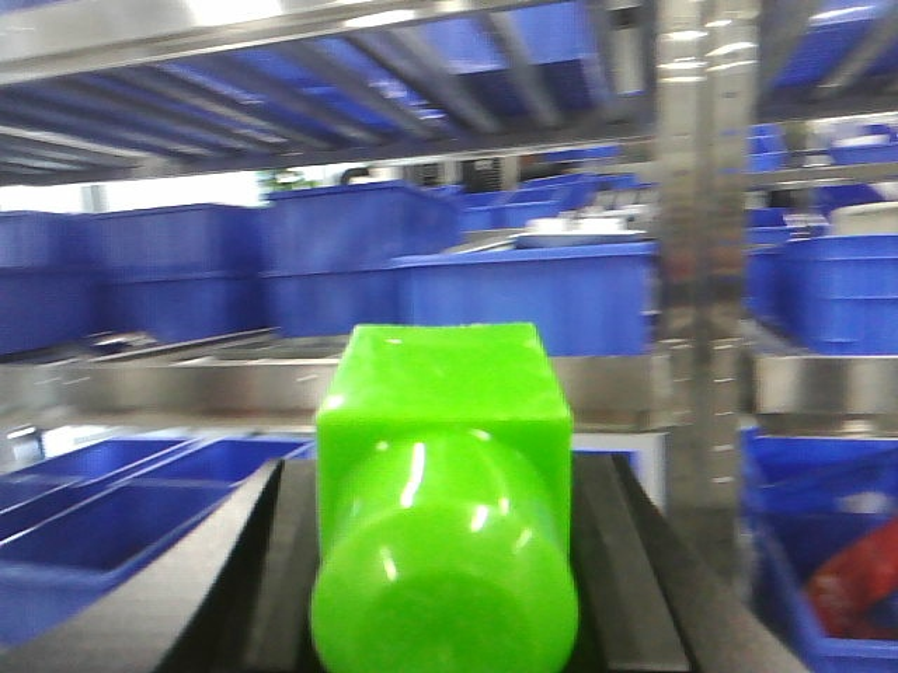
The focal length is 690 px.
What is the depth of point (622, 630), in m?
0.080
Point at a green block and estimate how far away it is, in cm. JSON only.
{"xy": [442, 449], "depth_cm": 8.4}
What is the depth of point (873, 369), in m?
0.812
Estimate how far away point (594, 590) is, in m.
0.088
